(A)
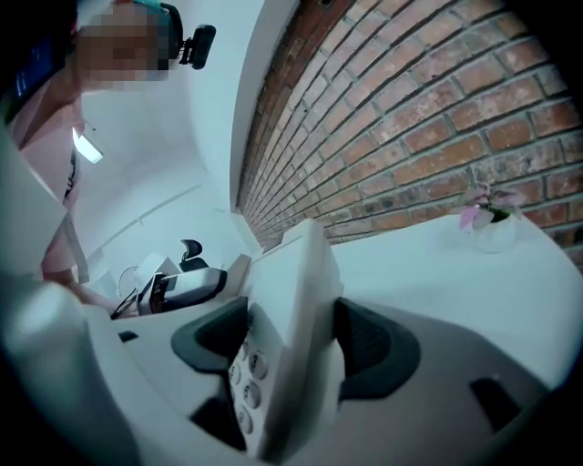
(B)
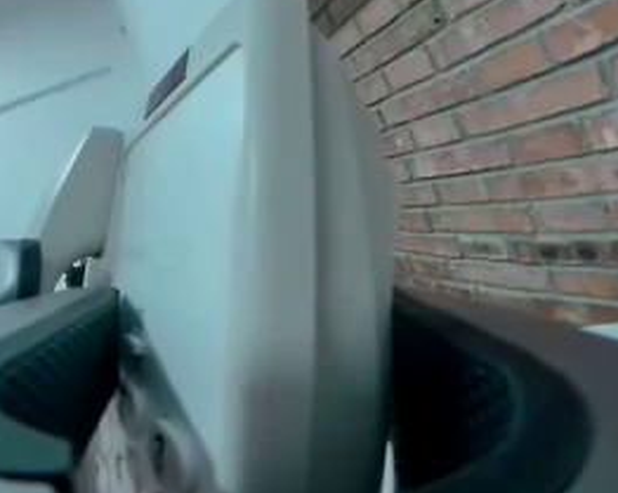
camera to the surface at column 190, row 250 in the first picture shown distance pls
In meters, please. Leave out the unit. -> 1.03
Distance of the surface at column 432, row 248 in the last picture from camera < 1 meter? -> Yes.
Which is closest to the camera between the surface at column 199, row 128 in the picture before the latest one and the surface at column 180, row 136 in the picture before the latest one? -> surface at column 199, row 128 in the picture before the latest one
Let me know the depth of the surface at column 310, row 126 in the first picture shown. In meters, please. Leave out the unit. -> 0.40
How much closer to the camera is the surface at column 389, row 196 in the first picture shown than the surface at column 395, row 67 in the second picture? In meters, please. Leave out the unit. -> 0.25
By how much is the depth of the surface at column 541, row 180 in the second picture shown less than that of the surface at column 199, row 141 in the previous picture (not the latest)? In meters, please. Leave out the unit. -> 1.07
